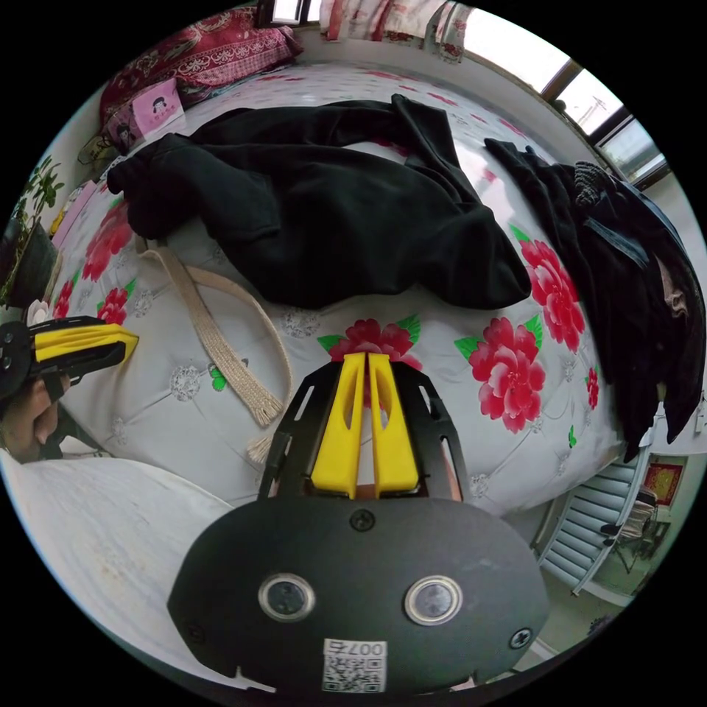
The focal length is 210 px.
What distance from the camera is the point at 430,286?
188 mm

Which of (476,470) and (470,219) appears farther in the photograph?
(476,470)

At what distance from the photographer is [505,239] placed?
18.2cm

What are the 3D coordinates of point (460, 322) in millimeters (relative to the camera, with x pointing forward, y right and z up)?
(211, 122, 46)

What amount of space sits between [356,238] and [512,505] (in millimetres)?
354

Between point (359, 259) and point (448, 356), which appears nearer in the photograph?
point (359, 259)

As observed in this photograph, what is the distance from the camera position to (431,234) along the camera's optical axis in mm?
159

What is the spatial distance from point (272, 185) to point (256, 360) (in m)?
0.205

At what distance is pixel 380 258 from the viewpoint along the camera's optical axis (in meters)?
0.152

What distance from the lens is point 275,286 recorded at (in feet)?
0.560

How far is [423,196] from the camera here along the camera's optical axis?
16.7 cm

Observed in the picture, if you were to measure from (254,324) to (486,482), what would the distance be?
0.301m

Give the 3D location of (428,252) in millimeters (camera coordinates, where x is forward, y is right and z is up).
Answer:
(158, 66, 96)

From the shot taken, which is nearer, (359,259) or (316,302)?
(359,259)

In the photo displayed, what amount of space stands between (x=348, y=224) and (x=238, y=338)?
0.141m

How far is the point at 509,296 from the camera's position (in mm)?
181

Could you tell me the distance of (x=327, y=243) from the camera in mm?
156

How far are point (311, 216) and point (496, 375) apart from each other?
0.261 m

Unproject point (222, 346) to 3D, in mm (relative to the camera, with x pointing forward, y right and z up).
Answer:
(173, -124, 16)

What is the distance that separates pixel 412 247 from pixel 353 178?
10.0 cm

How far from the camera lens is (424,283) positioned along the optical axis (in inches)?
7.41
